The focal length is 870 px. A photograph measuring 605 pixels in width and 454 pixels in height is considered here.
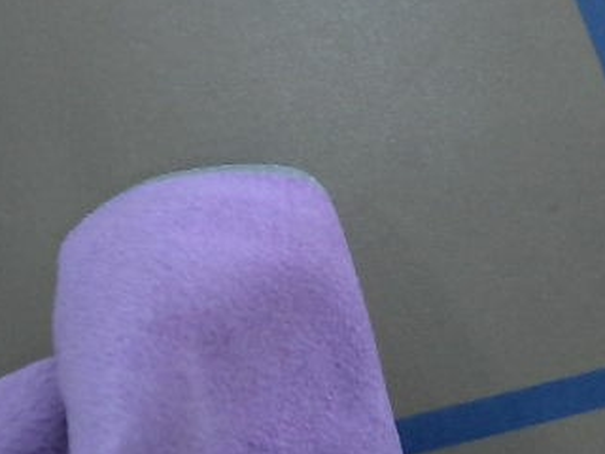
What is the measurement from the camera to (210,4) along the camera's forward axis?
0.279 metres

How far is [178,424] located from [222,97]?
121 millimetres

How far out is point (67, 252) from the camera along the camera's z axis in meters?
0.223

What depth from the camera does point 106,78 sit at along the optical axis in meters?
0.272

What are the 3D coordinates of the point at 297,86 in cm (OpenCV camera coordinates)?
(-0.2, -4.4, 27.1)

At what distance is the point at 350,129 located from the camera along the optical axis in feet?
0.875

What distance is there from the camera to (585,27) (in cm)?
27.5

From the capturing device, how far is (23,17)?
27.8cm

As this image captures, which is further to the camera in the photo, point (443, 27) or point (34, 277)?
point (443, 27)

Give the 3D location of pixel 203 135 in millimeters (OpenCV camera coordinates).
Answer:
(-31, -28, 267)

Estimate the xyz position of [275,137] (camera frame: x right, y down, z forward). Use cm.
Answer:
(-0.8, -2.7, 26.6)

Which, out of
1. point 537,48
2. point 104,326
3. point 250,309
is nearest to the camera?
point 104,326

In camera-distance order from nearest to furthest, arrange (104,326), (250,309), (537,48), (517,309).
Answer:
(104,326)
(250,309)
(517,309)
(537,48)

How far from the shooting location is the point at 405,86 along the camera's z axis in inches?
10.64

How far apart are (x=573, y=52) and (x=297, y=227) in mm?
110

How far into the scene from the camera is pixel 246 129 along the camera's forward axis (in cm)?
26.7

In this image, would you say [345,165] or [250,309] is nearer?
[250,309]

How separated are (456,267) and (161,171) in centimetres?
9.2

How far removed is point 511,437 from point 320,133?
0.336ft

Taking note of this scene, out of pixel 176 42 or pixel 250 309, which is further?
pixel 176 42

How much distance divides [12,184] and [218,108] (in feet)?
0.221

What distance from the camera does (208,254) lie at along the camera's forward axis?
0.206m

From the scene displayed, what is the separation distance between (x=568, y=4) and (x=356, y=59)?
6.9cm
